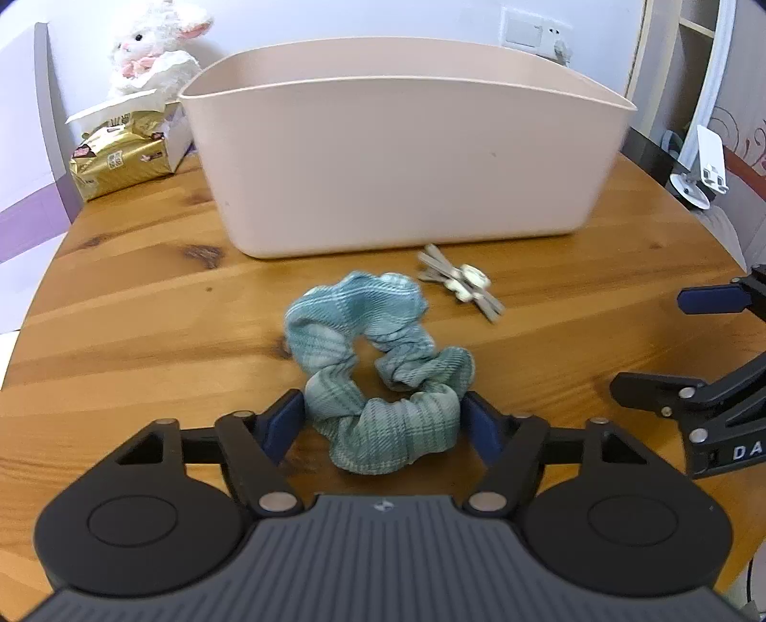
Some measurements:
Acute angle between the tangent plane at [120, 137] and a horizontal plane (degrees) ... 36
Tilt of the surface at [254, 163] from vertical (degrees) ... 6
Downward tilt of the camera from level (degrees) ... 50
